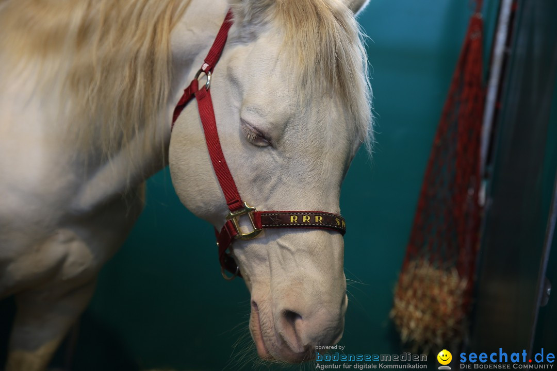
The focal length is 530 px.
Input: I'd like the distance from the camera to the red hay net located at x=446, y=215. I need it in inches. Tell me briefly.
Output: The camera sees the red hay net located at x=446, y=215 at a depth of 56.1 inches.
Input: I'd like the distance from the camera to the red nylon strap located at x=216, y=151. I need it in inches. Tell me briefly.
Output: The camera sees the red nylon strap located at x=216, y=151 at a depth of 30.7 inches.
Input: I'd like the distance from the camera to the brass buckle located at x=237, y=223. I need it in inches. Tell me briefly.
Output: The camera sees the brass buckle located at x=237, y=223 at a depth of 30.7 inches.
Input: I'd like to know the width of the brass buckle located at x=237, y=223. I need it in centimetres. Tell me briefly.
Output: The brass buckle located at x=237, y=223 is roughly 4.5 centimetres across.
